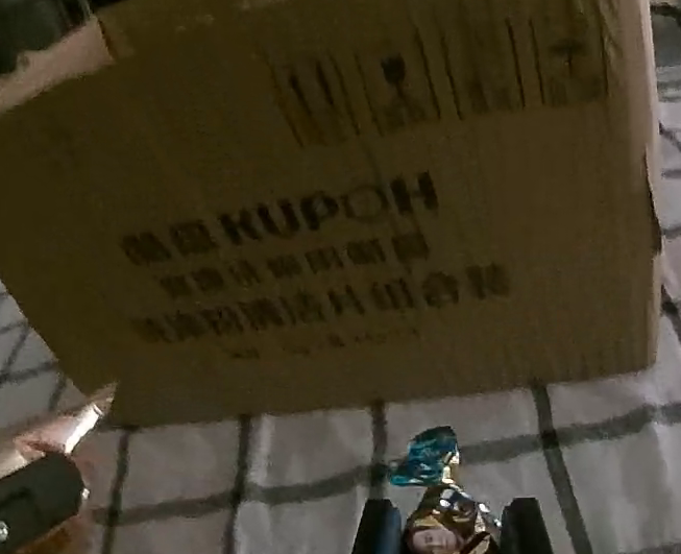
Query: whether the spot at pixel (577,37) is farther from the viewer than the box @ (337,211)
Result: No
Query: What's the distance between the box @ (337,211) and the spot at pixel (577,37)? Give it in centimetres. Just the number.
Result: 8.1
Query: Distance of the spot at pixel (247,207) from the lens? Give it in centimetres. Just the number.
Result: 18.5
Query: What's the depth of the spot at pixel (127,95) in this frame? Give it in centimetres. Just the number.
Result: 16.7
Query: Looking at this photo, what's the depth of the spot at pixel (97,200)? Give it in centimetres. Just the number.
Result: 19.2
Query: Along the viewing direction, how far away is the spot at pixel (159,241)? Give it in centimetres. Just the number.
Result: 19.9
Query: Could you estimate how far the spot at pixel (596,359) is from the camera? Give it in centimetres. Just the number.
Result: 20.5
